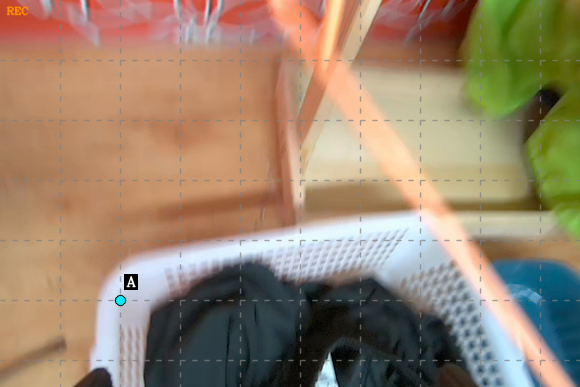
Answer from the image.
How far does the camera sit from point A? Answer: 27.2 centimetres
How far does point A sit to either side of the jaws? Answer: left by 12.4 centimetres
